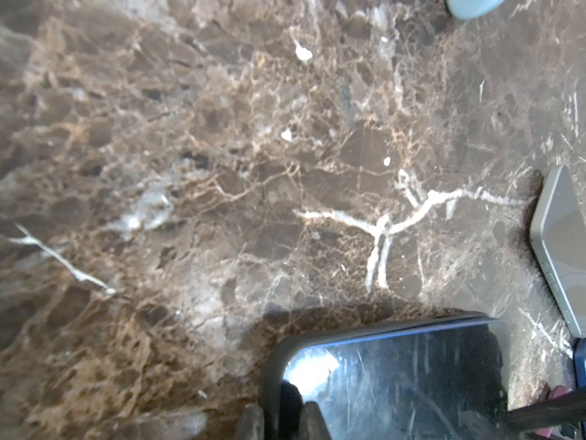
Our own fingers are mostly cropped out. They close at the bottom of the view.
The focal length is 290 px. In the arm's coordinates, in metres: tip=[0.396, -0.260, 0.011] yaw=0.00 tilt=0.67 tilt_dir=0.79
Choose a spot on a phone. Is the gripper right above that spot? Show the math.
Phone: pixel (564, 252)
Where the gripper would land: (277, 422)
Offset right in the image ≈ 0.262 m
Offset up in the image ≈ 0.052 m
Image right, in the arm's axes = (cos(yaw), sin(yaw)) = (cos(0.00), sin(0.00)) = (1.000, 0.000)
Image up, in the arm's axes = (-sin(yaw), cos(yaw)) = (0.000, 1.000)
Move = offset right × image right + offset up × image up = 0.262 × (1.000, 0.000) + 0.052 × (0.000, 1.000) = (0.262, 0.052) m
New position = tip + move = (0.396, -0.260) + (0.262, 0.052) = (0.658, -0.208) m
Distance to move = √(0.262² + 0.052²) = 0.267 m
Lined up (within 0.02 m)? 0.267 ≥ 0.02, so no
